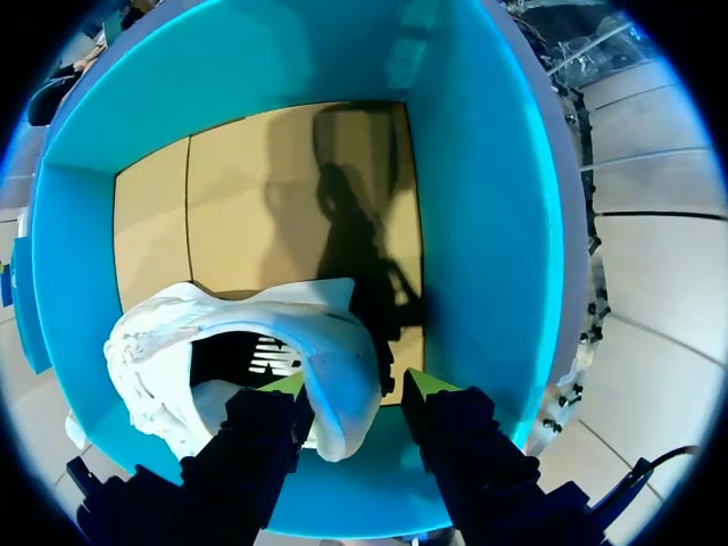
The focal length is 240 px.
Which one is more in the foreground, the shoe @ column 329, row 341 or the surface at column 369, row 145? shoe @ column 329, row 341
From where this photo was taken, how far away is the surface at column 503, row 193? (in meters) 0.075
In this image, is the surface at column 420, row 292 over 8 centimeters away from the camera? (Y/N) Y.
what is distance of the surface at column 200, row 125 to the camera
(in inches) 6.2
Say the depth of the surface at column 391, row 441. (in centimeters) 15.6
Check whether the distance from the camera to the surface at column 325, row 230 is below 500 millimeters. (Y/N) Y.
